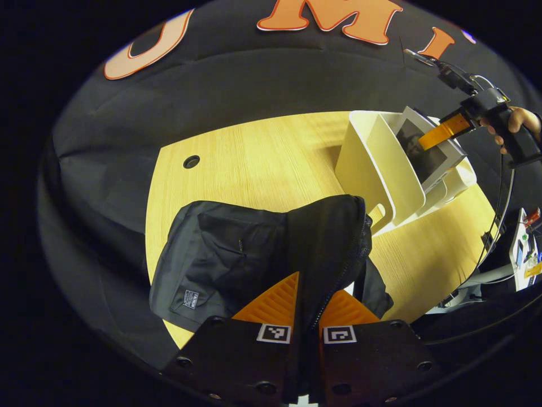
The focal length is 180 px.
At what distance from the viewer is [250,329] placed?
0.215ft

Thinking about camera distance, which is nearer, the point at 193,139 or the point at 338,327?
the point at 338,327

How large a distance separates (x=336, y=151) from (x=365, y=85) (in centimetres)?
32.7

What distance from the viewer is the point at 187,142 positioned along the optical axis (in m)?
0.587

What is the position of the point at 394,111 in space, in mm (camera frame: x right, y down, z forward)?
(514, -475, 560)

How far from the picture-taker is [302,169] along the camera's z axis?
460mm

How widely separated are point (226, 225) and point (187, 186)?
0.231 metres

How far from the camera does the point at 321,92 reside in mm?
482

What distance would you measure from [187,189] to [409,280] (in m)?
0.616

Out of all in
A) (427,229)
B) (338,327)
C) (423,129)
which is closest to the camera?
(338,327)

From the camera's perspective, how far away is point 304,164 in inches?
18.39

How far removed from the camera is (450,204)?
0.345 meters

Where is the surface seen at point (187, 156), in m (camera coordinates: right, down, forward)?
(-0.287, -0.177, 0.548)

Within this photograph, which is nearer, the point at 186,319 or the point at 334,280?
the point at 334,280

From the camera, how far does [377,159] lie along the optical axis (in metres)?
0.357

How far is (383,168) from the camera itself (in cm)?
34.5

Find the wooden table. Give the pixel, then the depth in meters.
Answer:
(262, 161), 0.490 meters

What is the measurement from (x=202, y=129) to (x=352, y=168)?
1.684 ft
